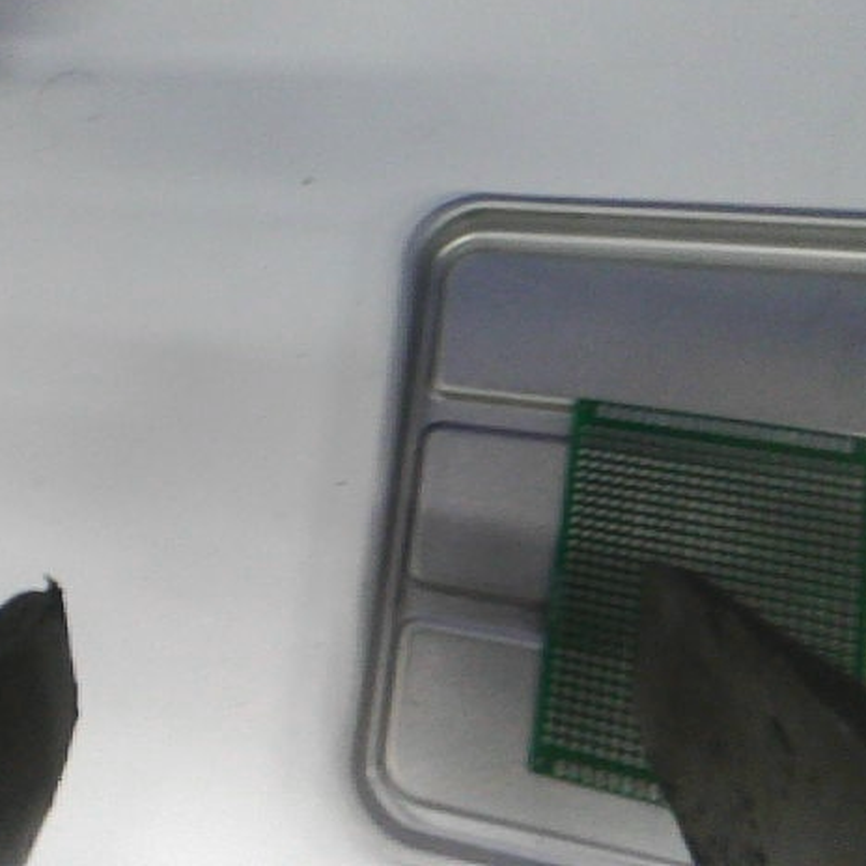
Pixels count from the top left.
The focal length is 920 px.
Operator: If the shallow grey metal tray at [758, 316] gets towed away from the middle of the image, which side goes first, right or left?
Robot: right
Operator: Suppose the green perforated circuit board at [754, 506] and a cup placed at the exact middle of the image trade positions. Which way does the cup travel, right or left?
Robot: right
